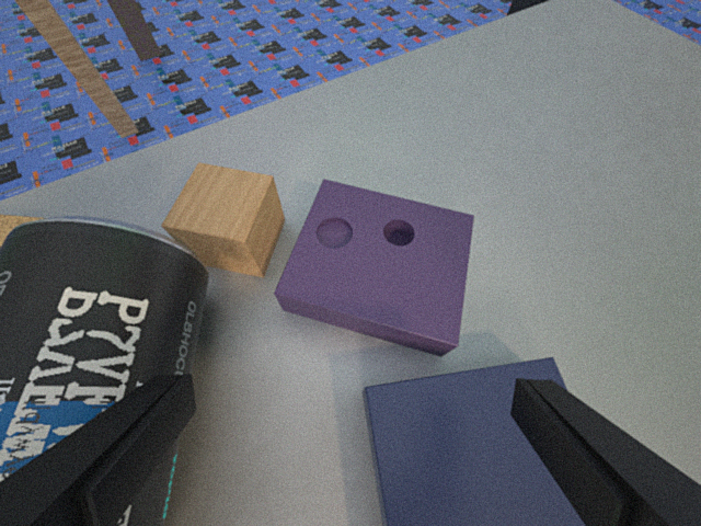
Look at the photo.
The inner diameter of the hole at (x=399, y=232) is 1.5 centimeters.
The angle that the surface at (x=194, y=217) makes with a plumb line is 90°.
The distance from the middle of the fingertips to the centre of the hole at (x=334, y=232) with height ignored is 7.4 centimeters.
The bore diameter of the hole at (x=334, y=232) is 1.8 centimeters.
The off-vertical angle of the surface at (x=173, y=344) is 13°.
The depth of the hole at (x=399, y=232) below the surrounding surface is 1.2 centimeters.
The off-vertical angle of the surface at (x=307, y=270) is 90°.
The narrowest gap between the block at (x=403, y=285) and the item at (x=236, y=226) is 1.6 centimeters.
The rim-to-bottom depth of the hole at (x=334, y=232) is 0.4 centimeters.
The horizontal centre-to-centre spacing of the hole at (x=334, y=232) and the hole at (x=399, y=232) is 3.1 centimeters.
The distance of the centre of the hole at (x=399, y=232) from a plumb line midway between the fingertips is 7.8 centimeters.
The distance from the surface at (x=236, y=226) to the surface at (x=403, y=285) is 7.7 centimeters.
